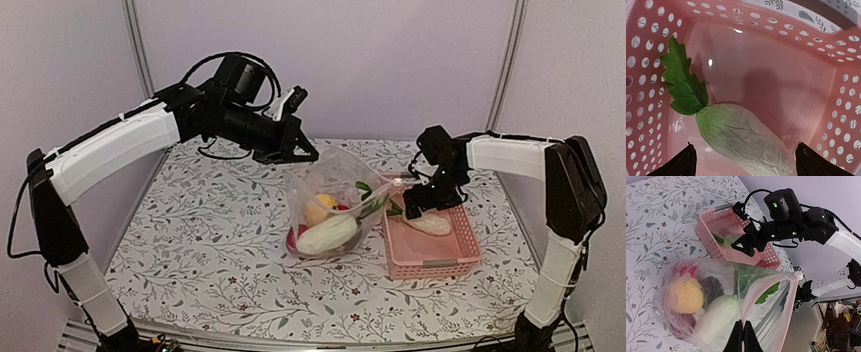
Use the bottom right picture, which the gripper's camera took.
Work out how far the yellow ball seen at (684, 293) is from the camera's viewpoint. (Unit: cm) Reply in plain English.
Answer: The z-distance from the camera to the yellow ball seen at (684, 293) is 20 cm.
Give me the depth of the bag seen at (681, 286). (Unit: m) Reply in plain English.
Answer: Relative to the camera, the bag seen at (681, 286) sits at a depth of 0.20 m.
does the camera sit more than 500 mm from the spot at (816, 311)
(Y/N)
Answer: Y.
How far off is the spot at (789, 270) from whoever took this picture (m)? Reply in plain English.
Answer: Along the camera's viewing axis, the spot at (789, 270) is 0.65 m out.
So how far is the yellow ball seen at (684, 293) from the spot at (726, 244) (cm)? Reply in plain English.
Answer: The direct distance between the yellow ball seen at (684, 293) and the spot at (726, 244) works out to 26 cm.
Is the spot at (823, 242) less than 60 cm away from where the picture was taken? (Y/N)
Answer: Y.
